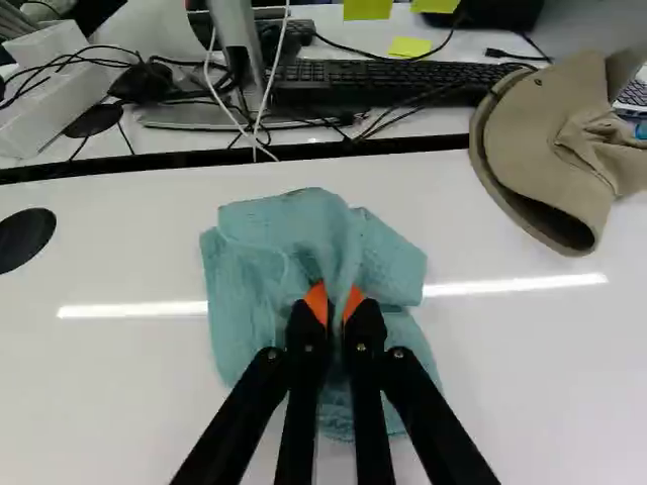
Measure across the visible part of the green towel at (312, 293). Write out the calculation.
Actual span ≈ 17.6 cm
Endpoints: (208, 305), (423, 282)
Apparent span = √((423 − 208)² + (305 − 282)²) = 216 px
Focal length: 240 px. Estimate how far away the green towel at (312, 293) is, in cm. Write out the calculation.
Depth = focal length × actual span / apparent span = 240 × 17.6 / 216 = 19.6 cm
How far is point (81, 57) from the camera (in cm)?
34.3
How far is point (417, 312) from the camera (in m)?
0.21
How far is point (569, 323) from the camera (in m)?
0.21
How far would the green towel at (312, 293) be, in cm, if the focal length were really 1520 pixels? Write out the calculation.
Depth = focal length × actual span / apparent span = 1520 × 17.6 / 216 = 123.9 cm
